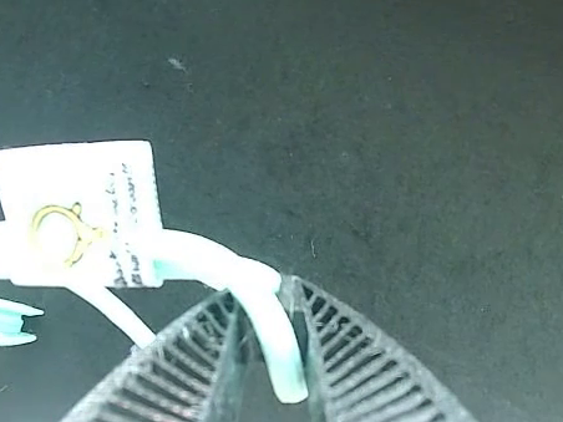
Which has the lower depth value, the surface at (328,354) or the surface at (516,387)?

the surface at (328,354)

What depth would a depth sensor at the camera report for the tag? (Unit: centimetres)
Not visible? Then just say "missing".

~12.4 cm

